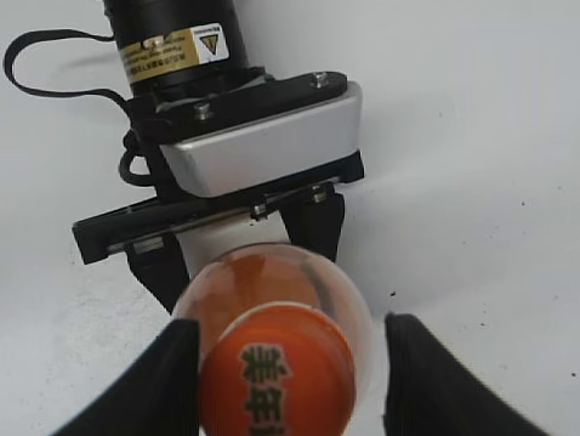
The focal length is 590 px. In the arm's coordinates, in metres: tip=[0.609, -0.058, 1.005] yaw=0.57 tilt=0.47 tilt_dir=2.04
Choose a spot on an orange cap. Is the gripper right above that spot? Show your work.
Orange cap: at (273, 389)
Going straight down, the gripper lands at: (295, 367)
Offset right in the image ≈ -0.005 m
Offset up in the image ≈ -0.002 m
Image right, in the arm's axes = (cos(yaw), sin(yaw)) = (cos(0.57), sin(0.57)) = (0.842, 0.540)
Image up, in the arm's axes = (-sin(yaw), cos(yaw)) = (-0.540, 0.842)
Move = offset right × image right + offset up × image up = -0.005 × (0.842, 0.540) + (-0.002) × (-0.540, 0.842) = (-0.003, -0.004) m
Target = tip + move = (0.609, -0.058) + (-0.003, -0.004) = (0.606, -0.062) m
Distance to move = √((-0.003)² + (-0.004)²) = 0.005 m
Lined up (within 0.02 m)? 0.005 < 0.02, so yes
